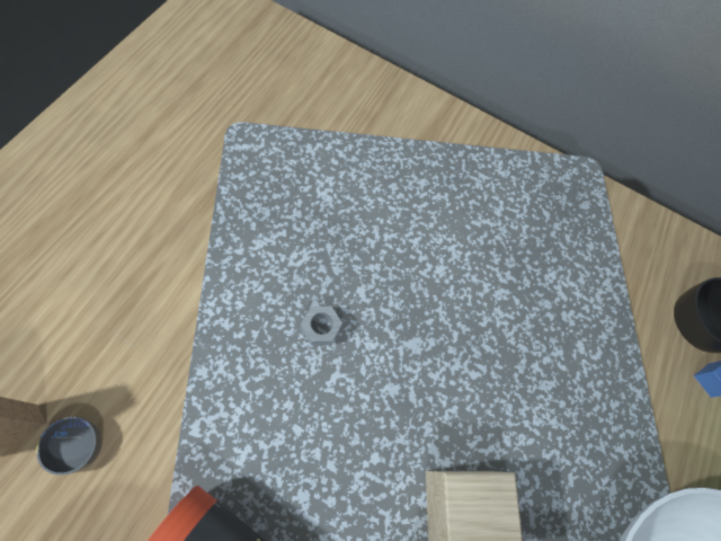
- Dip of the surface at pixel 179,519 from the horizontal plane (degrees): 25
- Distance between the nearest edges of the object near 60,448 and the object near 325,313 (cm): 14.5
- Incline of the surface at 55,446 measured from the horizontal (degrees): 0
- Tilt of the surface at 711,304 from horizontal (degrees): 0
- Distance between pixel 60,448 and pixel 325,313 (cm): 18.9
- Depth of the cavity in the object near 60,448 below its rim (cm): 1.0
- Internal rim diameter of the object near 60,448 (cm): 3.1
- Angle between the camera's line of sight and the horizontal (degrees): 67
